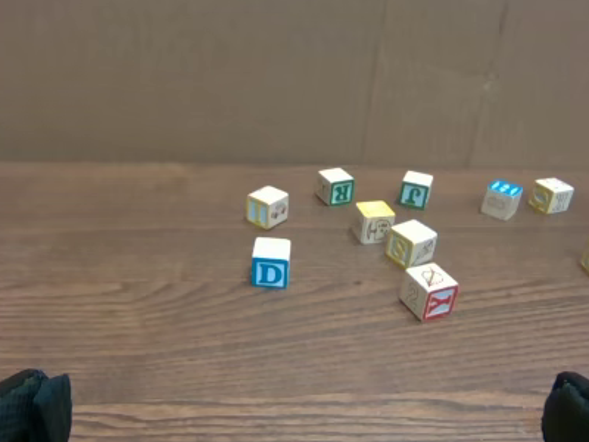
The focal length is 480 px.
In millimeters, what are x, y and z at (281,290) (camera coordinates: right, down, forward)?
(-10, 57, 392)

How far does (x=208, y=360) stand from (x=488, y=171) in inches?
18.76

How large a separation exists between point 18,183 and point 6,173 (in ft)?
0.120

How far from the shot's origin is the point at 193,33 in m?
0.543

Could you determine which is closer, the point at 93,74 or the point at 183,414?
the point at 183,414

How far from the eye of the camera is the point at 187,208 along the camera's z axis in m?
0.506

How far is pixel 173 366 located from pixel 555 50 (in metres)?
0.565

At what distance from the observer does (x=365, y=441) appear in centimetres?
27.3

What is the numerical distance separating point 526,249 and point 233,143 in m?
0.359

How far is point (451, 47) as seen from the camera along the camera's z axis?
22.44 inches

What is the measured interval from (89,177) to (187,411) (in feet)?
1.214

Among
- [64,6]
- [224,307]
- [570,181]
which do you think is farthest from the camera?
[570,181]

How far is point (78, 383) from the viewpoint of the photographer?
29.6 centimetres

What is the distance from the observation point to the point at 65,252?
422mm

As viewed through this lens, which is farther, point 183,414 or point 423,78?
point 423,78

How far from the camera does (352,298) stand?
1.276 ft

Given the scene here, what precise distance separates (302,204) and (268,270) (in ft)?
0.519

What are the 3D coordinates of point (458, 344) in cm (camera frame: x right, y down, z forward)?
(12.0, 9.0, 34.8)

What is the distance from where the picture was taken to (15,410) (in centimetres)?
8.2

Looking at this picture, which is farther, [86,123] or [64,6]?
[86,123]

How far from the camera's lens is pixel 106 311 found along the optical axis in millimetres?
358

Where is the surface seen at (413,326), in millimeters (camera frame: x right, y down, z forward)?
(90, 80, 362)

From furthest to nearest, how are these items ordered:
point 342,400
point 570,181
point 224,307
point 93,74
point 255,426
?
point 570,181 → point 93,74 → point 224,307 → point 342,400 → point 255,426
